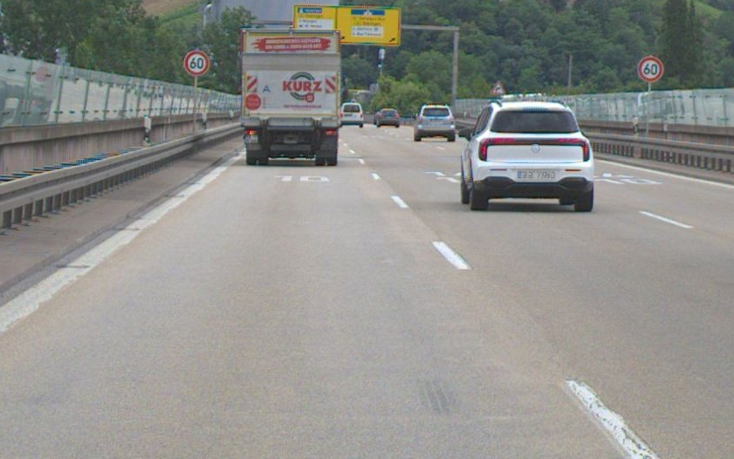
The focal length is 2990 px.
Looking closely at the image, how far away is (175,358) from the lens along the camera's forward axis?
1823 centimetres

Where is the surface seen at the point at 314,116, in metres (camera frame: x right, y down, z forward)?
(-1.34, -2.87, 76.17)

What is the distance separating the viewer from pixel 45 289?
24693mm

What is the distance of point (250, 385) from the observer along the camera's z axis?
16.5m

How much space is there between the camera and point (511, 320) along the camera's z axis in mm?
21615

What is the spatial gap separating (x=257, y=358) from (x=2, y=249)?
35.1 feet

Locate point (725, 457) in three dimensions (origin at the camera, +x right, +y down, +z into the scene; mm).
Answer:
(1580, 997, 13180)

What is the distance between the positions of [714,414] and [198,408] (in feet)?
8.53

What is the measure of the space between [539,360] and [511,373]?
3.28 ft

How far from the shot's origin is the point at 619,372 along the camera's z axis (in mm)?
17426

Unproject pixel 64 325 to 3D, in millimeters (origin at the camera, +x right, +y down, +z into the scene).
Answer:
(-2077, 656, 20542)

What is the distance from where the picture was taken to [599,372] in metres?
17.5

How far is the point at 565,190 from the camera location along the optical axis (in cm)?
4427

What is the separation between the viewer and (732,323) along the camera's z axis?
2162 cm

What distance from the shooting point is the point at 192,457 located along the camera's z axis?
1299 cm
